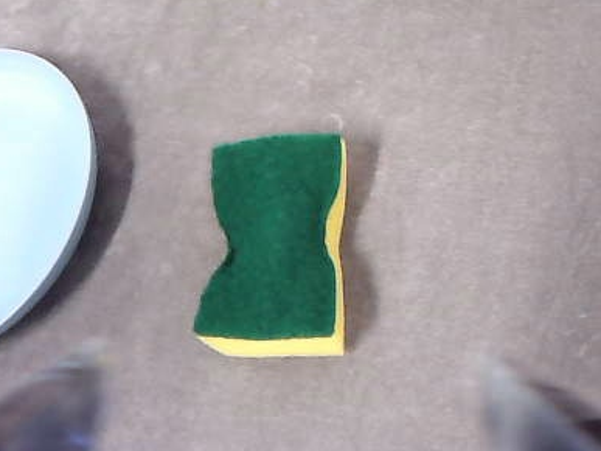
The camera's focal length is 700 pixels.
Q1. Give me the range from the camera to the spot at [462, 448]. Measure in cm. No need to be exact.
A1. Depth: 29 cm.

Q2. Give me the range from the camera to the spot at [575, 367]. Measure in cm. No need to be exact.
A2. Depth: 29 cm.

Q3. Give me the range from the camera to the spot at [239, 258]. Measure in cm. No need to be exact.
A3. Depth: 32 cm.

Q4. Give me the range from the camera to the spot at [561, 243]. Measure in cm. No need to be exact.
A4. Depth: 31 cm.

